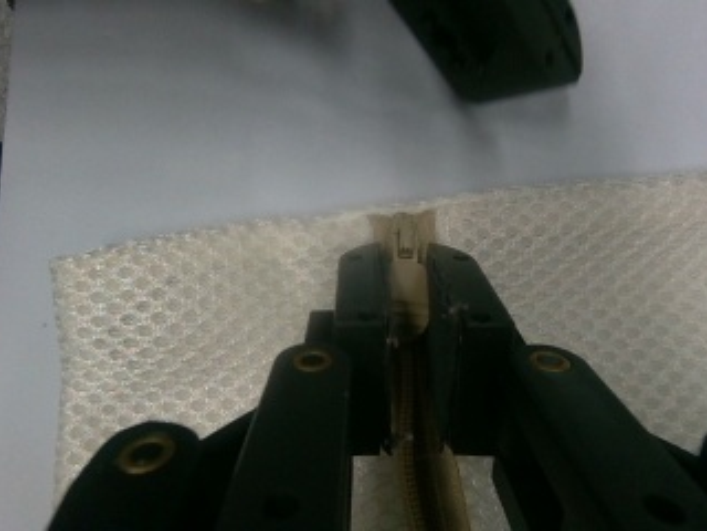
I need to know if the surface at (173,191) is closer than 200 millimeters to the camera. True or false? Answer: true
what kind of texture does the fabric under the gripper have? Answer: It has a honeycomb-like mesh texture with small repeating cells.
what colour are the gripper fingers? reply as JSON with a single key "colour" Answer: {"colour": "black"}
From the camera, how far is the beige zipper seen at (407,251)? Roughly is fine. Tell me briefly. Answer: Roughly 101 millimeters from the viewpoint.
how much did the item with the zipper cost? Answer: Can't tell its price from the photo.
What's farther from the viewpoint: the surface at (115,56) or the surface at (138,350)? Tell me briefly. Answer: Probably the surface at (115,56).
Calculate the distance from the beige zipper seen at (407,251) to the surface at (571,125). Roughly is fine. Tell me briefly. Answer: Roughly 64 millimeters in a straight line.
